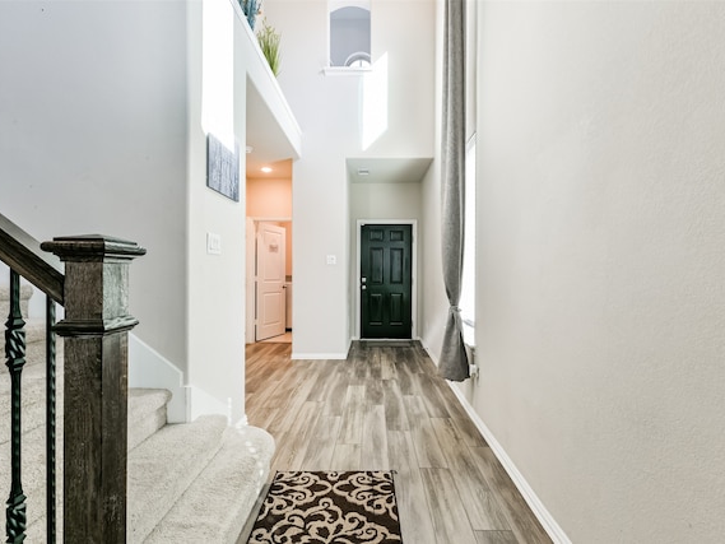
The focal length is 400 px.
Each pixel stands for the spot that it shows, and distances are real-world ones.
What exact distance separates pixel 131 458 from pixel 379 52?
4.83 m

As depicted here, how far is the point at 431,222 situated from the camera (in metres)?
5.09

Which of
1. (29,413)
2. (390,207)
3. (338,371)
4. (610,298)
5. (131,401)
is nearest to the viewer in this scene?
(610,298)

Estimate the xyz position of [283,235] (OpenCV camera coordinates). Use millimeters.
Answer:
(-1375, -646, 6927)

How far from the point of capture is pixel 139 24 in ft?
6.55

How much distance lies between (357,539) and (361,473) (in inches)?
19.8

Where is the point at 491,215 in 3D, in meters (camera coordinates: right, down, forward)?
(0.82, -0.36, 2.52)

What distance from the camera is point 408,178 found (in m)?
5.81

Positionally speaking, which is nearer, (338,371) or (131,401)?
(131,401)

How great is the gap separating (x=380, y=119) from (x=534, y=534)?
4368 mm

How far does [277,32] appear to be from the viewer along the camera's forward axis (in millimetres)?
4863

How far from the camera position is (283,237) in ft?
22.7

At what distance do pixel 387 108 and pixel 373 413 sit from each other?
11.6 feet

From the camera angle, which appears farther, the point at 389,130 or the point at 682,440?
the point at 389,130

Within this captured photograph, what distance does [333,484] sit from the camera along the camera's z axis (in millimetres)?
1988

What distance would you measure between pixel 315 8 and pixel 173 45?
11.6 feet

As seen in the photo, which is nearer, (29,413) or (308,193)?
(29,413)

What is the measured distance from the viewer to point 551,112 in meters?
1.69

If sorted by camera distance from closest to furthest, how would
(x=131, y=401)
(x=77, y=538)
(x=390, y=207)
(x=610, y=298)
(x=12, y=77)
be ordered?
(x=77, y=538) < (x=610, y=298) < (x=131, y=401) < (x=12, y=77) < (x=390, y=207)

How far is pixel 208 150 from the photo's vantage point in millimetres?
2145

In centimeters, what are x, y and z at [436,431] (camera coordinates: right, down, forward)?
(50, 107, 267)

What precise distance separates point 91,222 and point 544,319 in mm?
2240

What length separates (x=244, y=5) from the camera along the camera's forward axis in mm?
2727
